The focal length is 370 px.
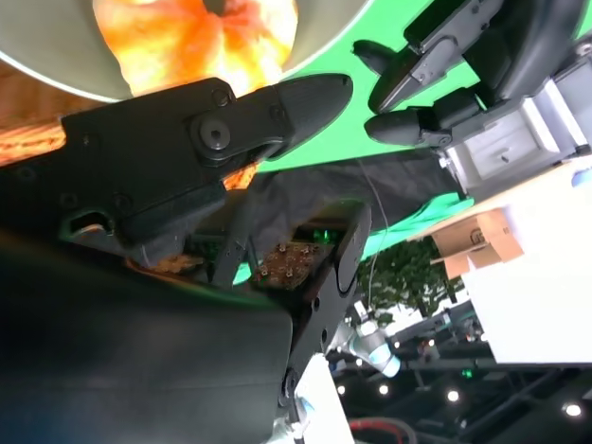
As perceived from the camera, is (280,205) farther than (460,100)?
Yes

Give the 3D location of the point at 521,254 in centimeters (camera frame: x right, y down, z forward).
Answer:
(137.0, 19.5, 221.2)

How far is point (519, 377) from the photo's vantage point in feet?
16.973

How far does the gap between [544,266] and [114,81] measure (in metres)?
2.573

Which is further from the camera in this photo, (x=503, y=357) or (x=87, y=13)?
(x=503, y=357)

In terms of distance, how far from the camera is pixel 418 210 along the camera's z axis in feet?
3.838

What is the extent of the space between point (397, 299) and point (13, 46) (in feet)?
15.750

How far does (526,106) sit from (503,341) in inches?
65.45

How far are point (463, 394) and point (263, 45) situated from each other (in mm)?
6393

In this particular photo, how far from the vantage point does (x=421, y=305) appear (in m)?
4.702

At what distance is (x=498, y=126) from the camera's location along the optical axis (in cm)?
197.2

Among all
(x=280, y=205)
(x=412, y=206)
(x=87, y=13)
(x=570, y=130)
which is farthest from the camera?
(x=570, y=130)

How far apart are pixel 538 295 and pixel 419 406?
14.042 ft

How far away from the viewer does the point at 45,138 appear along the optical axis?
237 mm

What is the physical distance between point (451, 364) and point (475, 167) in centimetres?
509.2

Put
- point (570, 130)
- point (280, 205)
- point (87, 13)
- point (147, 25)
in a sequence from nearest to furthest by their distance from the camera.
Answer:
point (147, 25)
point (87, 13)
point (280, 205)
point (570, 130)

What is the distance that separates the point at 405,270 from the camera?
4615mm

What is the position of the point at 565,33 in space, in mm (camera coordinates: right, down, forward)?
(152, -106, 203)

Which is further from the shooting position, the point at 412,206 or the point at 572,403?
the point at 572,403

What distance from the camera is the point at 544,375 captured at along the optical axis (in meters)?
4.939

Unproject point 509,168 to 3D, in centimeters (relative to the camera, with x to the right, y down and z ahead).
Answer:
(115.5, -28.8, 197.2)

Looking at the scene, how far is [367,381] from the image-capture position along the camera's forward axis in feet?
21.675

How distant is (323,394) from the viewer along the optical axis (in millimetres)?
2125
